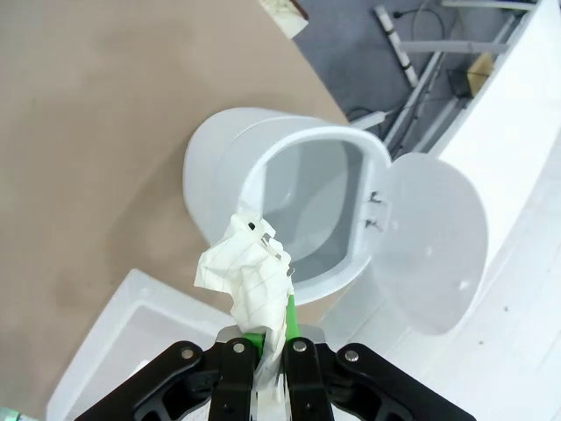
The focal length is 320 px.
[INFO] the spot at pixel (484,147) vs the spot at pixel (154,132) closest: the spot at pixel (154,132)
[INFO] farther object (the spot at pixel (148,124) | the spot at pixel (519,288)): the spot at pixel (519,288)
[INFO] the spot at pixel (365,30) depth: 1339 millimetres
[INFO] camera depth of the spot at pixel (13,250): 227 millimetres
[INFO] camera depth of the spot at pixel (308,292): 244 millimetres
